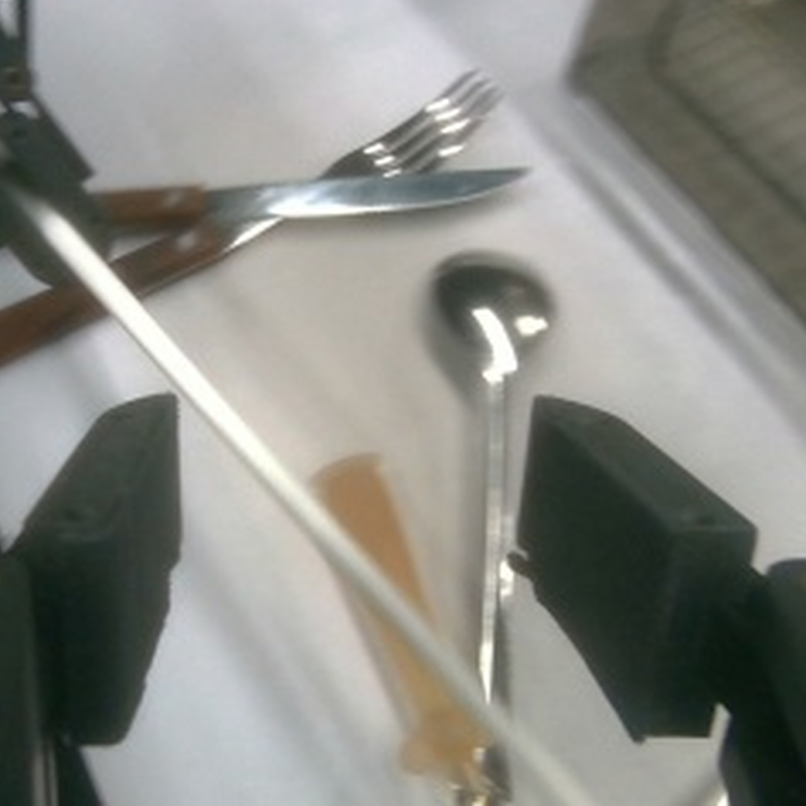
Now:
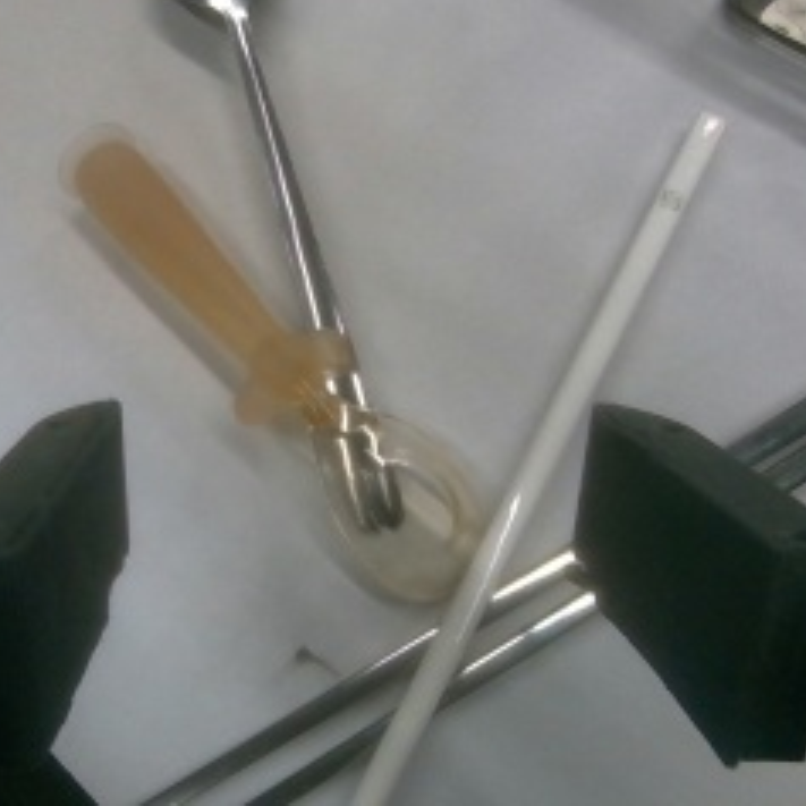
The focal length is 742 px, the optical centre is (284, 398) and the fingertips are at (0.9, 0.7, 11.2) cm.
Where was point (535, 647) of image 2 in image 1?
out of view
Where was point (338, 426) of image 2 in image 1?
[479, 790]
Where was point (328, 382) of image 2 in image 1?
[478, 763]
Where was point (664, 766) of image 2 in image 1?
out of view
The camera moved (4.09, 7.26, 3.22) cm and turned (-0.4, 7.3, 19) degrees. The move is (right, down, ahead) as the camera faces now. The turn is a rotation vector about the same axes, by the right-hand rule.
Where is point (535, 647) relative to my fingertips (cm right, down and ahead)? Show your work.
Match in image 1: out of view, so can't triangulate
Depth ~ 14.2 cm
Right of the camera = (x - centre x) * depth / focal length = (535 - 284) * 14.2 / 742 = 4.8 cm
Down from the camera = (y - centre y) * depth / focal length = (647 - 398) * 14.2 / 742 = 4.8 cm
Offset = (right, down, depth) - fingertips = (4.8, 4.8, 14.2) - (0.9, 0.7, 11.2) = (3.9, 4.1, 3.0) cm
Would closing now pinch that exact spot? no
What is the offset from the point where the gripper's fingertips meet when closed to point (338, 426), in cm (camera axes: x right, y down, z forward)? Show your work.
Match in image 1: (479, 790)
Lens distortion: small
Without the rotation = (479, 790) rotated by (0.4, -7.3, -19) degrees = (492, 704)
Shift in y = 704 - 426 = 278 px
Pixels from centre = 704 - 398 = 306 px
Depth = (focal length * move down - pixels from centre * move ahead) / shift = (742 * 7.26 - 306 * 3.22) / 278 = (5386.92 - 985.32) / 278 = 4401.6 / 278 = 15.8 cm
Right of the camera = (x - centre x) * depth / focal length = (338 - 284) * 15.8 / 742 = 1.1 cm
Down from the camera = (y - centre y) * depth / focal length = (426 - 398) * 15.8 / 742 = 0.6 cm
Offset = (right, down, depth) - fingertips = (1.1, 0.6, 15.8) - (0.9, 0.7, 11.2) = (0.2, -0.1, 4.6) cm
Would closing now pinch that exact spot? no
